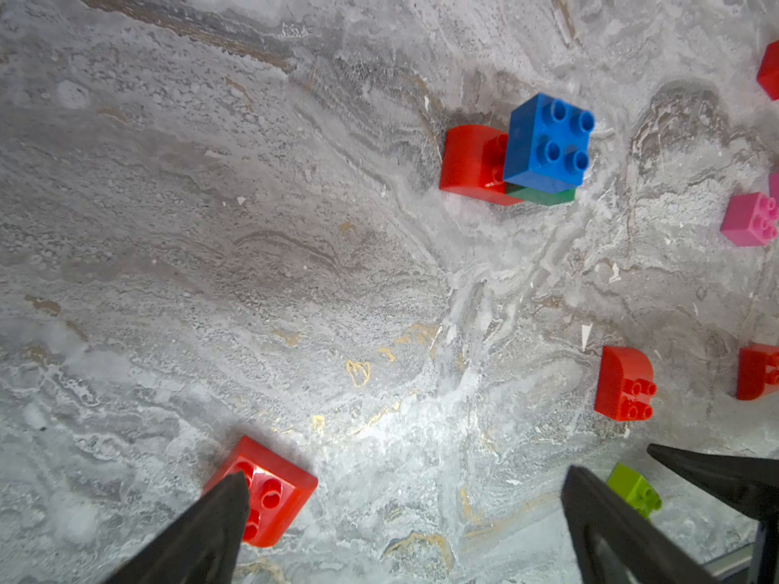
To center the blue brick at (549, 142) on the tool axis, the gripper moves 6 centimeters right and 8 centimeters up.
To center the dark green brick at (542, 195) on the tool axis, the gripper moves 7 centimeters right and 5 centimeters up.
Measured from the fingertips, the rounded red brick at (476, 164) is 15 centimeters away.
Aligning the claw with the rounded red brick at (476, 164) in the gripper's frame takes 4 centimeters right and 7 centimeters up.
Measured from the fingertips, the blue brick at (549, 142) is 14 centimeters away.
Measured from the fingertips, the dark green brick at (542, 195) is 15 centimeters away.
